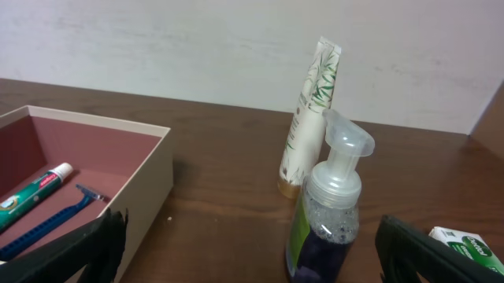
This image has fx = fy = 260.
Q: To approach the green packet at pixel (466, 242) from the side facing the white leaf-printed tube, do I come in from the right or left, in the camera view?
1: left
2: right
A: 1
Q: In image pixel coordinates, with x growing rightward, does the green packet at pixel (466, 242) have a larger x value than the white leaf-printed tube?
1: yes
2: no
A: 1
